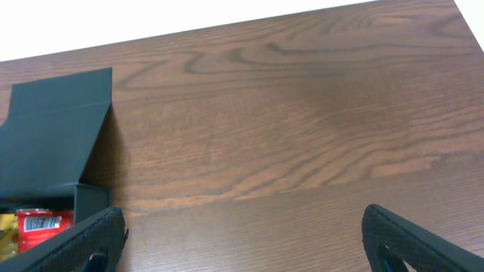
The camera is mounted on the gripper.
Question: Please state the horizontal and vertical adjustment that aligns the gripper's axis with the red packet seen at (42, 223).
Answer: left 288 mm, down 194 mm

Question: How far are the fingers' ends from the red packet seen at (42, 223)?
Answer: 398 mm

